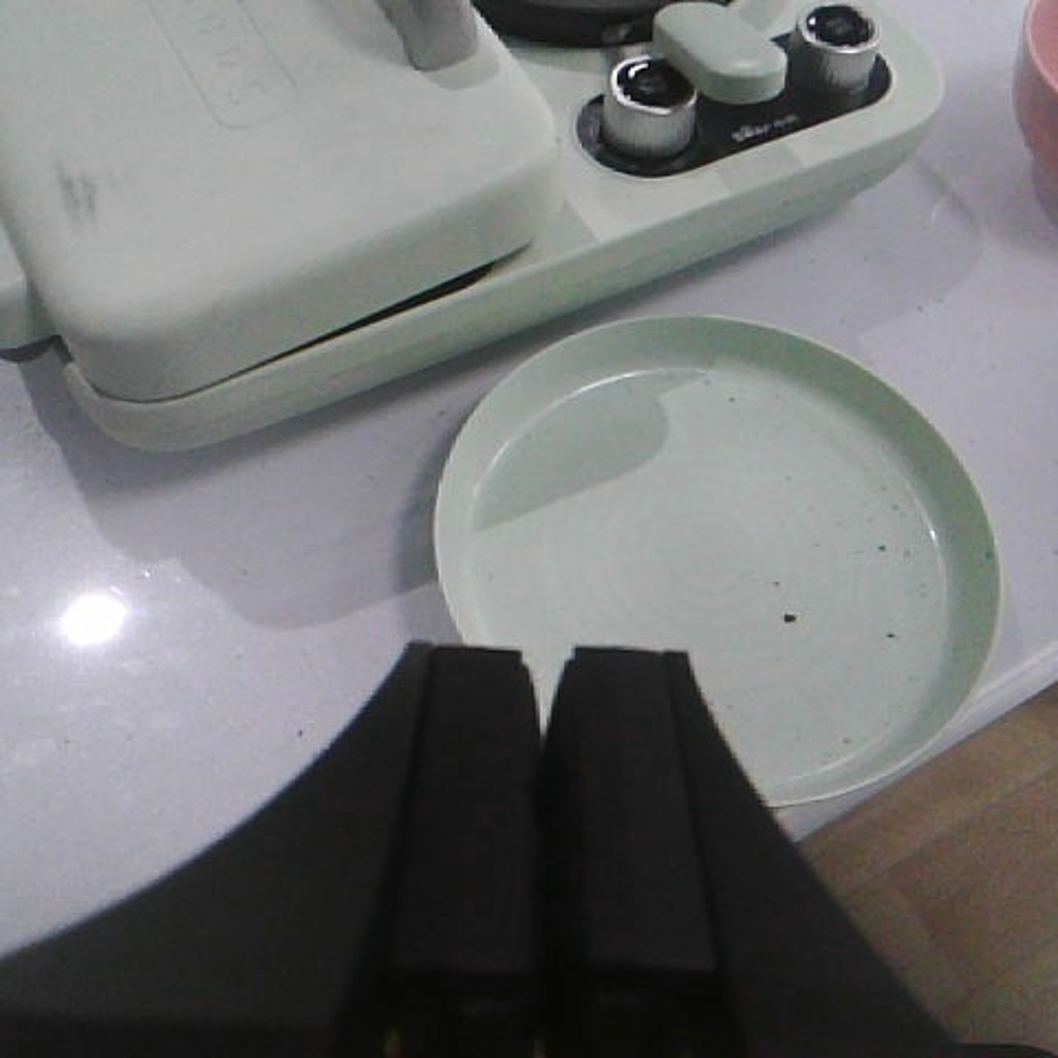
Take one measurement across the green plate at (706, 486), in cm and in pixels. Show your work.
Physical span ≈ 18.3 cm
Edge pixels: (464, 428), (987, 657)
Span in the image = √((987 − 464)² + (657 − 428)²) = 571 px
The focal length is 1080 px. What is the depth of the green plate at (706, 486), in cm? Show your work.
Depth = focal length × physical span ÷ span in the image = 1080 × 18.3 ÷ 571 = 34.6 cm
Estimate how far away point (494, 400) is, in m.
0.378
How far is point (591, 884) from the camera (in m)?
0.077
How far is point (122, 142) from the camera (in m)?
0.328
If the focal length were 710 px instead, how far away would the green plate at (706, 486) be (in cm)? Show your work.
Depth = focal length × physical span ÷ span in the image = 710 × 18.3 ÷ 571 = 22.8 cm
